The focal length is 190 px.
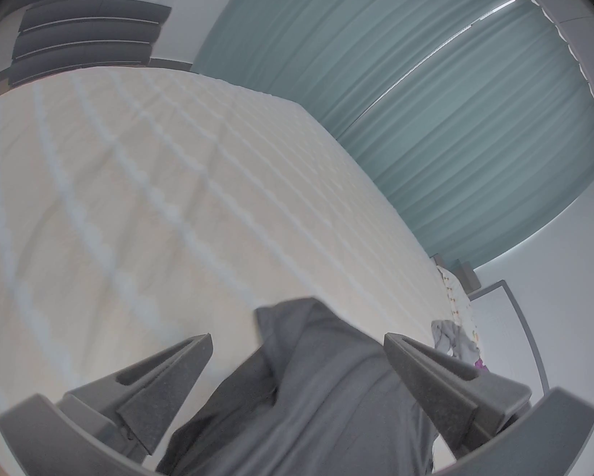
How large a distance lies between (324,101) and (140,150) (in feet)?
4.703

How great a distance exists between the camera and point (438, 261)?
1.471m

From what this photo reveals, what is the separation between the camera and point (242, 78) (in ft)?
4.309

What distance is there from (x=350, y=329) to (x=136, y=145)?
375mm

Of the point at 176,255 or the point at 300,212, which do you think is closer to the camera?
the point at 176,255

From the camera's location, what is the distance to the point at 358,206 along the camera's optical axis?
0.593 m

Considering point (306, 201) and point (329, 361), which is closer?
point (329, 361)

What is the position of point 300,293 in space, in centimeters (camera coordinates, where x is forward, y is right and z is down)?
(23.2, 0.5, 7.0)

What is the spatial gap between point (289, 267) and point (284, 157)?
29.1 centimetres

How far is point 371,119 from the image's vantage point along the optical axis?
1.173 metres

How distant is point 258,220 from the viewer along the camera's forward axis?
25.5 cm

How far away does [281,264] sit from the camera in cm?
23.8

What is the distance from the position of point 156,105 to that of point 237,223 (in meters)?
0.269

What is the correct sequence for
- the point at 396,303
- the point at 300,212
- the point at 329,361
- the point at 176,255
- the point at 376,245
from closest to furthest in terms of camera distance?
the point at 176,255 → the point at 329,361 → the point at 300,212 → the point at 396,303 → the point at 376,245

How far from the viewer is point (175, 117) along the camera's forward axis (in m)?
0.254

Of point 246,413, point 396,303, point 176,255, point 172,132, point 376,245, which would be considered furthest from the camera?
point 376,245

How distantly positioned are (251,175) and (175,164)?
123mm

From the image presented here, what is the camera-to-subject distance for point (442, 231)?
137.5 cm

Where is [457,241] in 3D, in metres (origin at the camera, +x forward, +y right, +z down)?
(1.369, 1.433, 0.013)

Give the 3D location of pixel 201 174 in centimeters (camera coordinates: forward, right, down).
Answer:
(22.9, -12.7, -8.6)

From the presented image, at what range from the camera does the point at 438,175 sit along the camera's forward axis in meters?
1.179

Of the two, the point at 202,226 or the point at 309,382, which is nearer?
the point at 309,382

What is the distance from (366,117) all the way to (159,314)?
1.530 m
